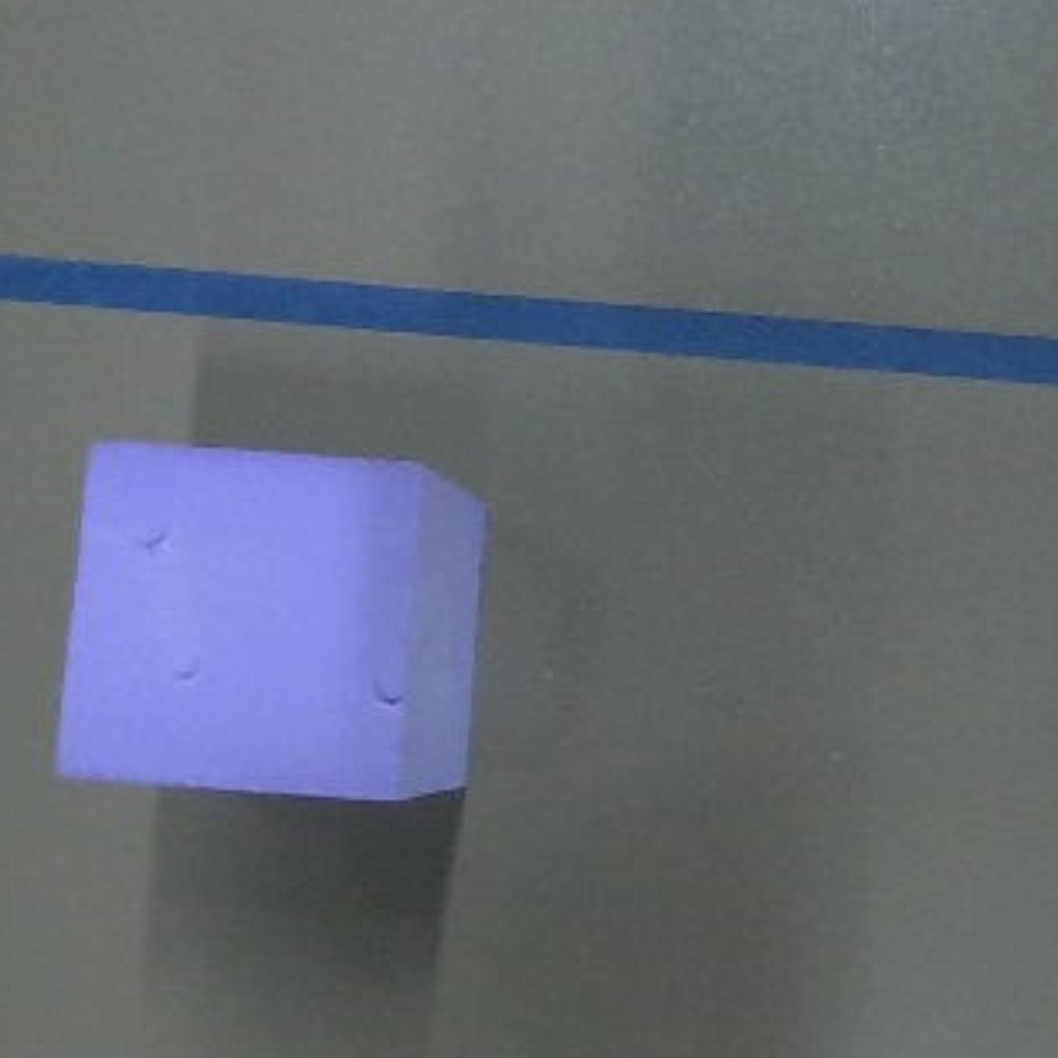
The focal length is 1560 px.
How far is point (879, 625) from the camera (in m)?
0.361
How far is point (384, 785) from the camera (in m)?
0.290
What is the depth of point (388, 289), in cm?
37.5
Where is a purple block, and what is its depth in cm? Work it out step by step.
Location: (276, 605)
Opposite edges: (260, 792), (284, 454)
Size in pixels = √((284 - 260)² + (792 - 454)²) = 339 px
Physical size ≈ 6.3 cm
Depth = focal length · physical size / size in pixels = 1560 · 6.3 / 339 = 29.0 cm
